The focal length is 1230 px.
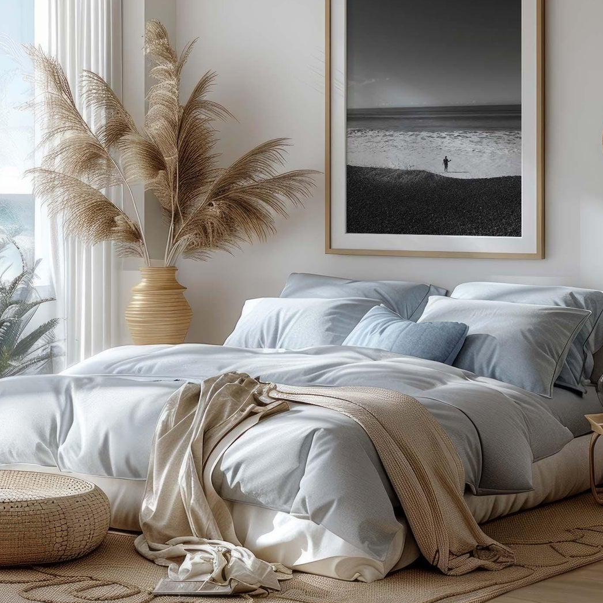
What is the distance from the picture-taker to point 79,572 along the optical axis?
3978 millimetres

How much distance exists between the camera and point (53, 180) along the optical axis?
6.21 m

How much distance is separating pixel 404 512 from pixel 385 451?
204 millimetres

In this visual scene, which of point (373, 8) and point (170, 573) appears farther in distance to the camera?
point (373, 8)

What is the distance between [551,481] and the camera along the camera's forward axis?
16.3 feet

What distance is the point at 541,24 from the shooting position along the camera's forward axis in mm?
5839

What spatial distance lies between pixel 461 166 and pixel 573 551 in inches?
92.3

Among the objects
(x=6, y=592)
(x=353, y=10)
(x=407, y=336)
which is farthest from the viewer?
(x=353, y=10)

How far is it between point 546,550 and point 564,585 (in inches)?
16.1

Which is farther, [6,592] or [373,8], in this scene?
[373,8]

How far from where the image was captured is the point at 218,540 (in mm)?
4067

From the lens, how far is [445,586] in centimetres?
387

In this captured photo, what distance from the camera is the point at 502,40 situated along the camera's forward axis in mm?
5945

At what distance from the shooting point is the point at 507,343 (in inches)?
205

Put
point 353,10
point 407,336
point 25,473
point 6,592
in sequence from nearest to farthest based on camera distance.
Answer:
point 6,592
point 25,473
point 407,336
point 353,10

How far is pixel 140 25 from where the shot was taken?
21.9 feet

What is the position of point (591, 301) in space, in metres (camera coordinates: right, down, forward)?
(1.30, 0.00, 5.56)

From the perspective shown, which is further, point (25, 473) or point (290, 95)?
point (290, 95)

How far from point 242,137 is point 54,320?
4.66 feet

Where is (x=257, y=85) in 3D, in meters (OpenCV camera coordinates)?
(-0.23, -1.17, 6.64)

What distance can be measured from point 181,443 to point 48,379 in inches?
33.9

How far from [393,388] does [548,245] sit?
5.34 ft

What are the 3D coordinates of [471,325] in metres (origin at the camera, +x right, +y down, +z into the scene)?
(0.74, 0.10, 5.41)
